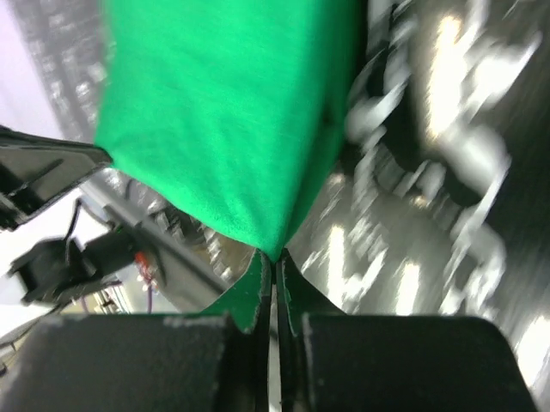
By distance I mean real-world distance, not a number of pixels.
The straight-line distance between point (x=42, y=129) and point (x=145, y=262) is 0.368m.
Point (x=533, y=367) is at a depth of 0.136m.
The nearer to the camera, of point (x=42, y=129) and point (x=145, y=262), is point (x=145, y=262).
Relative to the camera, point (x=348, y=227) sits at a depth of 0.181m.
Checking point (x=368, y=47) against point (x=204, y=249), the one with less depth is point (x=368, y=47).
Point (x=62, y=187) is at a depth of 0.279m.
